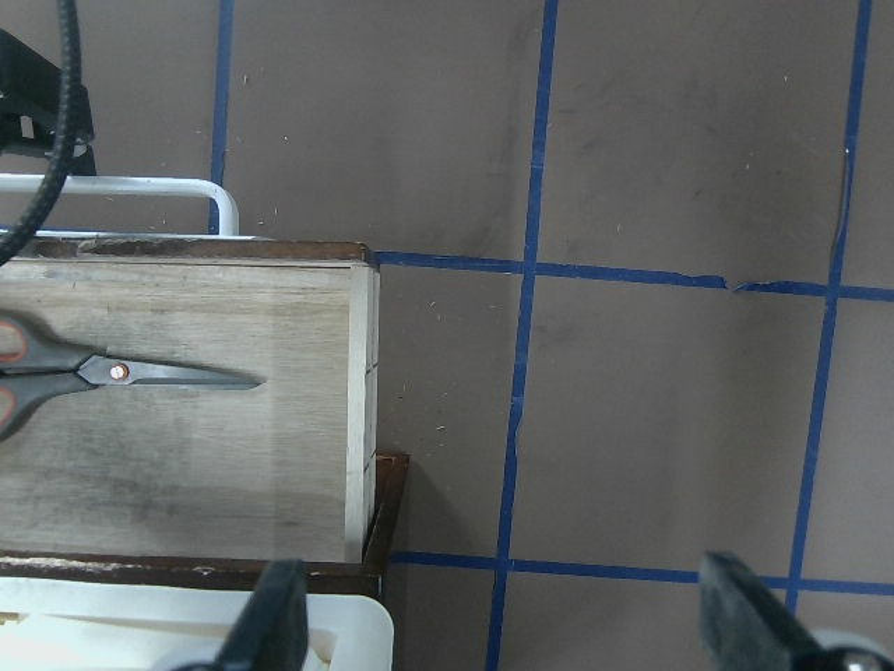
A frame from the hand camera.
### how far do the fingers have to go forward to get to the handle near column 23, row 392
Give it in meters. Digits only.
0.176

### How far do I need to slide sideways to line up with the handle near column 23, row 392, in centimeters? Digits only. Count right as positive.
-23.6

